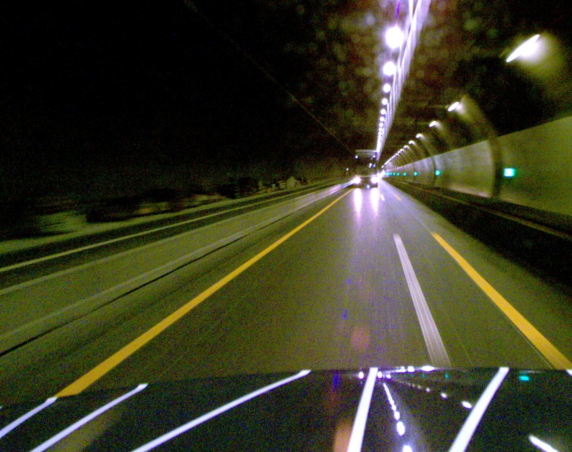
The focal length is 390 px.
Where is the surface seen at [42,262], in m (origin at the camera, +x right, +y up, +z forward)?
(-4.96, -0.68, 9.82)

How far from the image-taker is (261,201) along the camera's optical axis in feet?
86.7

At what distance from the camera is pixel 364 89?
27439 mm

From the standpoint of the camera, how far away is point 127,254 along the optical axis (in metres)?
9.94

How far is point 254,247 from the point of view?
963cm

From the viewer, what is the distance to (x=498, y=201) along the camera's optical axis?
1655 cm

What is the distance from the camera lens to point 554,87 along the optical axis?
919cm

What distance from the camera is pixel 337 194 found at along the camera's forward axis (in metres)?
29.6

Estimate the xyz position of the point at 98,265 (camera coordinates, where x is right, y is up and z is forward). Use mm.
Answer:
(-3566, -710, 8995)

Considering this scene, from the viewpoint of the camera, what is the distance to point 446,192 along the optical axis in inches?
997

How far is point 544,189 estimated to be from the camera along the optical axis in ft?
39.1

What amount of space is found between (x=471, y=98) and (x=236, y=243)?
1262 centimetres

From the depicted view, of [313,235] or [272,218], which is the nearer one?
[313,235]

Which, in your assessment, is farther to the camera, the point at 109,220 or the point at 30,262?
the point at 109,220

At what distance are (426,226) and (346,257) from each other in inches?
171

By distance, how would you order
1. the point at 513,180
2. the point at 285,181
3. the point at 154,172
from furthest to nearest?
1. the point at 285,181
2. the point at 154,172
3. the point at 513,180

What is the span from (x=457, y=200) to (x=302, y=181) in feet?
107

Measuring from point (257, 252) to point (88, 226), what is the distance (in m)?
8.98

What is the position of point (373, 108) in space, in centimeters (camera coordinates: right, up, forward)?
(865, 1137, 3581)

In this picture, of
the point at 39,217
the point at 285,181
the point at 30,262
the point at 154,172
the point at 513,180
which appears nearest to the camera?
the point at 30,262

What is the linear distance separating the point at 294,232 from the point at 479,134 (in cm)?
1286

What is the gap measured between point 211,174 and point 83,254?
55.7ft
